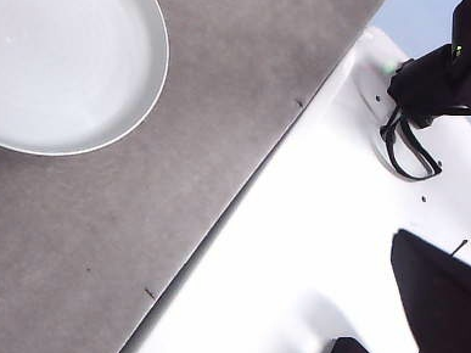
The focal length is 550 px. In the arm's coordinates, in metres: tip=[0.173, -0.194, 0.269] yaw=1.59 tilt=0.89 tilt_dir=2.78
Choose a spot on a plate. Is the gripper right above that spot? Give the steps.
Plate: at (29, 26)
Going straight down, the gripper lands at: (13, 333)
Error right in the picture ≈ -0.018 m, ignoring height (the point only appears right of the landing spot because of the viewpoint)
Error up in the picture ≈ 0.201 m
Picture right, in the arm's axes = (cos(yaw), sin(yaw)) = (cos(1.59), sin(1.59)) = (-0.019, 1.000)
Picture up, in the arm's axes = (-sin(yaw), cos(yaw)) = (-1.000, -0.019)
Move = error right * picture right + error up * picture up = -0.018 * (-0.019, 1.000) + 0.201 * (-1.000, -0.019) = (-0.201, -0.022) m
New position = tip + move = (0.173, -0.194) + (-0.201, -0.022) = (-0.028, -0.216) m
Length of the move = sqrt((-0.201)^2 + (-0.022)^2) = 0.202 m
Lined up (within 0.02 m)? 0.202 >= 0.02, so no
